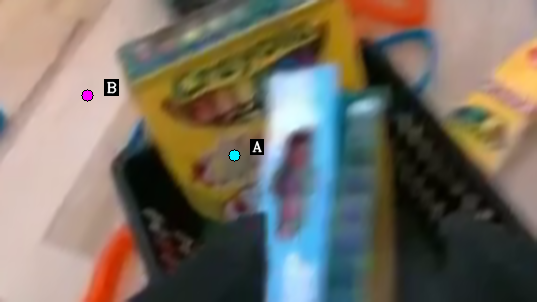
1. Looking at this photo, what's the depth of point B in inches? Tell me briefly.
Point B lies at roughly 12.6 inches from the camera.
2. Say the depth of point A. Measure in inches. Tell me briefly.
The z-distance from the camera to point A is 8.3 inches.
